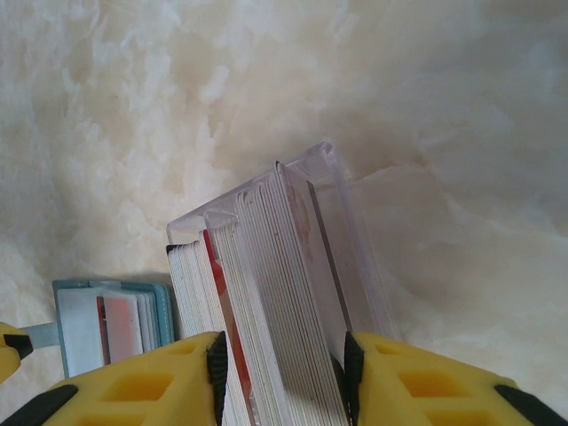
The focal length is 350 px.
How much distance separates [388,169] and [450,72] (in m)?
0.04

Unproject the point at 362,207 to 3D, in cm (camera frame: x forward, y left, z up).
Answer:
(16.1, -3.6, 0.4)

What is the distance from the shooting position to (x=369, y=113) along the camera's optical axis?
157mm

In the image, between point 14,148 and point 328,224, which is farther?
point 14,148

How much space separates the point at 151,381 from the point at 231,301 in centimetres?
5.3

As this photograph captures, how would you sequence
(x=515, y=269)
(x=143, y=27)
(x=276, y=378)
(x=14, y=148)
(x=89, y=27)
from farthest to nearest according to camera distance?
(x=14, y=148) → (x=89, y=27) → (x=143, y=27) → (x=515, y=269) → (x=276, y=378)

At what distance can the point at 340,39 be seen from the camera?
6.40 inches

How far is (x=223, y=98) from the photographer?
20.3 cm

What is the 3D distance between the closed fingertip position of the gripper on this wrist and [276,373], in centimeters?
2.2

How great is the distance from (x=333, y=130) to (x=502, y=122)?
0.07 m

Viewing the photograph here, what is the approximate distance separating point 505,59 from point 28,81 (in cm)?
39.6

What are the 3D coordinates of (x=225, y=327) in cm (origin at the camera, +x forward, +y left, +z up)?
(13.5, 2.3, -4.3)

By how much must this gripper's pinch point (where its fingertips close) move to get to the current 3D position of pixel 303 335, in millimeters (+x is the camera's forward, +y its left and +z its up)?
(8, -5, 1)

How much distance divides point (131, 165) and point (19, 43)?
0.22 meters

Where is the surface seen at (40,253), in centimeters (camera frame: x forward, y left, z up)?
(34.2, 24.1, -3.6)

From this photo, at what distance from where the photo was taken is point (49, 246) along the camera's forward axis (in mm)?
331

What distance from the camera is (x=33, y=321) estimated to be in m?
0.36

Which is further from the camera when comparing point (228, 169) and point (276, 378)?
point (228, 169)

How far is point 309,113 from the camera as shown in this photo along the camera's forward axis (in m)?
0.17

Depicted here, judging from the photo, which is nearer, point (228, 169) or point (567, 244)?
point (567, 244)

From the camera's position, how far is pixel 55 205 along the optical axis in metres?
0.32

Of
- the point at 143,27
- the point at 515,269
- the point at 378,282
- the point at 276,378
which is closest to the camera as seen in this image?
the point at 276,378

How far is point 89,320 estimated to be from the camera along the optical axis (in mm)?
277

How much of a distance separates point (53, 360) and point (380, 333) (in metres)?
0.34

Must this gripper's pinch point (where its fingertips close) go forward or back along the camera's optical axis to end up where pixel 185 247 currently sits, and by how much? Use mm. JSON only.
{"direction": "forward", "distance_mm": 53}

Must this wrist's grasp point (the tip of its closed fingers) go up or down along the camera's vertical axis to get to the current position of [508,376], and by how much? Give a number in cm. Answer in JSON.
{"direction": "down", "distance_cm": 2.7}

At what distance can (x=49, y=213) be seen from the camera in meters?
0.33
